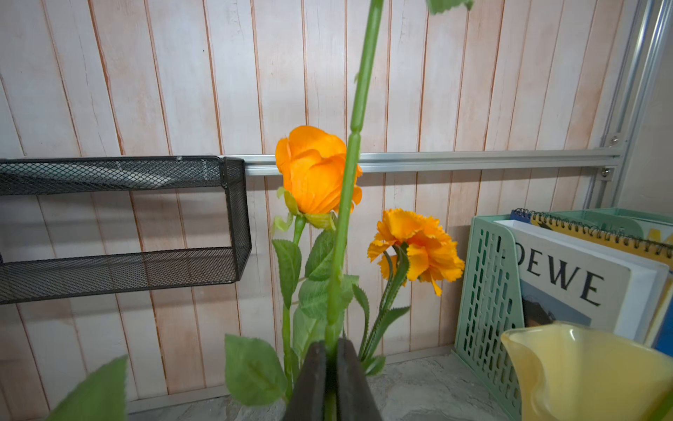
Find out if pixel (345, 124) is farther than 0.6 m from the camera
No
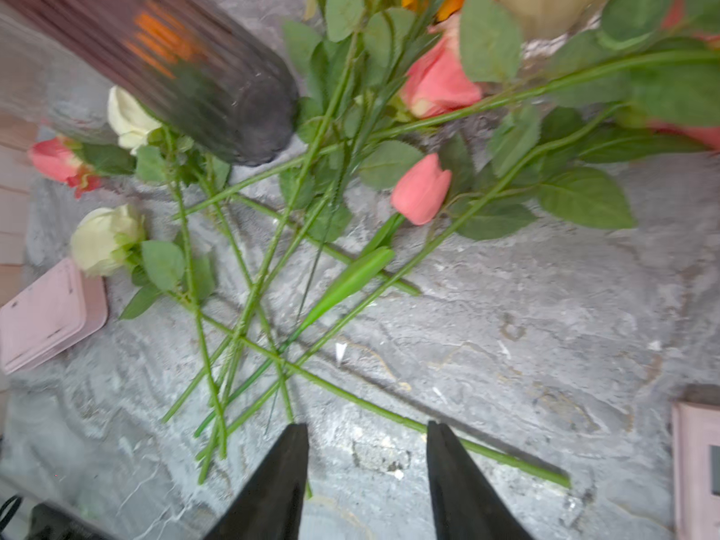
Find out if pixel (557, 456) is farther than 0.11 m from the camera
Yes
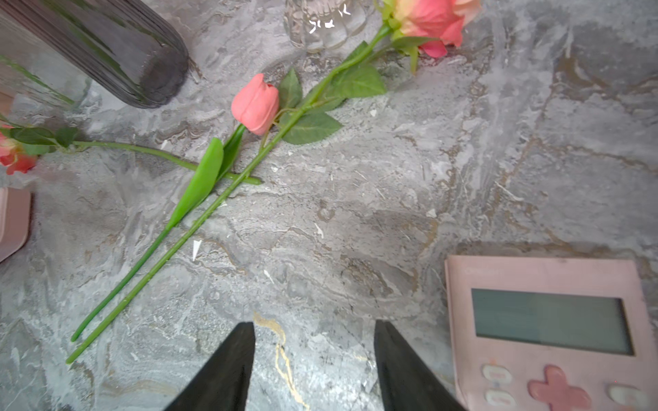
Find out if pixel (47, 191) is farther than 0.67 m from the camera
No
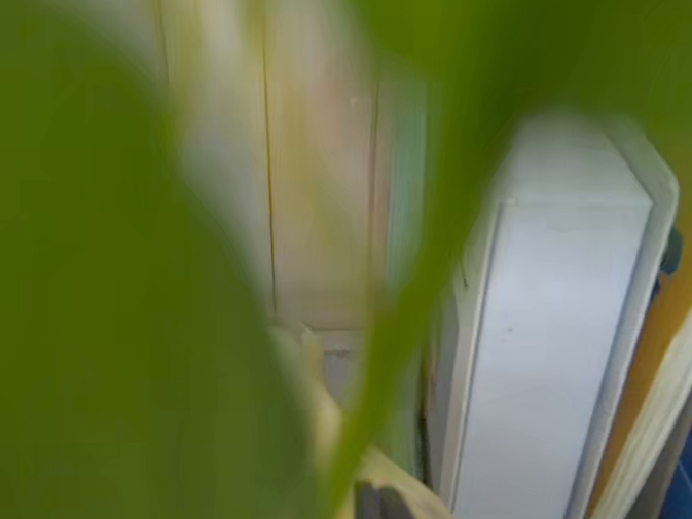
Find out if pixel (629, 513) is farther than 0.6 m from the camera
No
